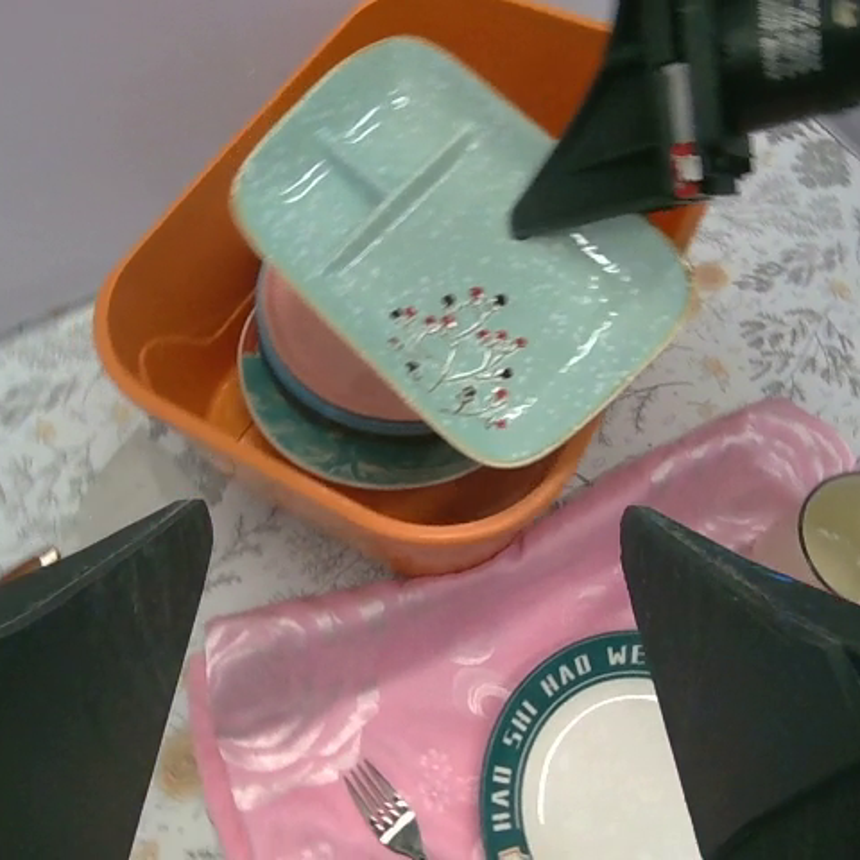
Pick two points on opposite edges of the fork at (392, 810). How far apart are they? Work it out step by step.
Actual size: about 2.6 cm
Edges: (369, 827), (406, 801)
Size in pixels = sqrt((406 - 369)^2 + (827 - 801)^2) = 45 px
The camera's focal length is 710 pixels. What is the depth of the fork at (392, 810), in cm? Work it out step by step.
Depth = focal length * actual size / size in pixels = 710 * 2.6 / 45 = 41.0 cm
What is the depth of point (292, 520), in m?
0.50
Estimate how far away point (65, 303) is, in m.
0.60
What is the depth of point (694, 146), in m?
0.27
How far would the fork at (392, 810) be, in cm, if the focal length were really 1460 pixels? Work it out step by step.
Depth = focal length * actual size / size in pixels = 1460 * 2.6 / 45 = 84.4 cm
